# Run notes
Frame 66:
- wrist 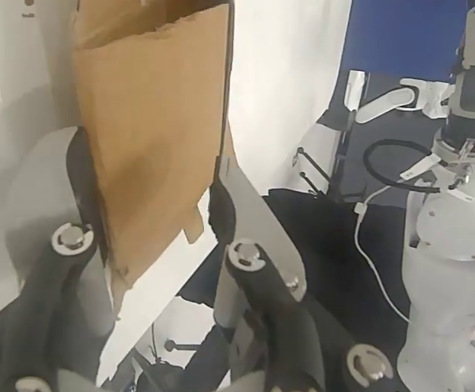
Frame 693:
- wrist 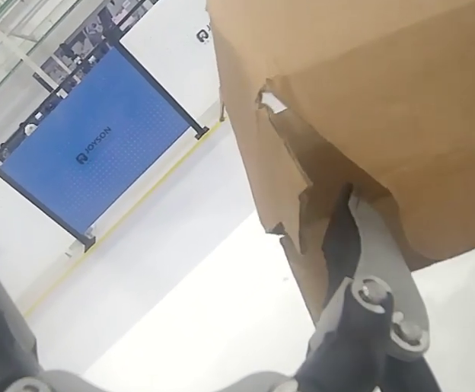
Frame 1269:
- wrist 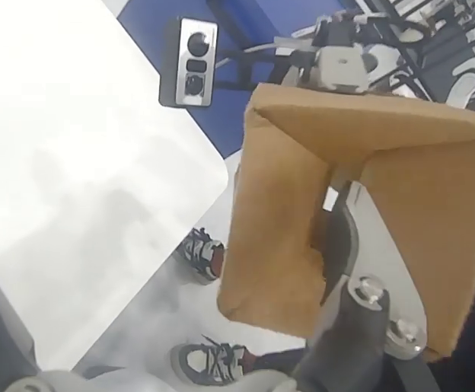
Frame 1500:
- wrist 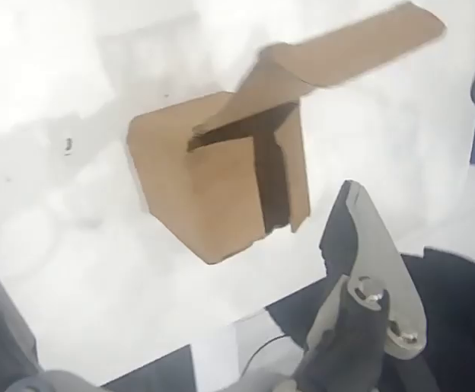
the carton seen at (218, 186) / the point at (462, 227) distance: 92 inches
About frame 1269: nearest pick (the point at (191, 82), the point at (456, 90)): the point at (191, 82)
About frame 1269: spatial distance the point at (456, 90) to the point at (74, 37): 123 inches
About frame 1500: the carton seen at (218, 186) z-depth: 8 inches
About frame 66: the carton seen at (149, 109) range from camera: 5 inches
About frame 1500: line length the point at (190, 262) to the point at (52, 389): 10 inches
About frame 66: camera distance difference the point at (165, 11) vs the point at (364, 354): 3 inches
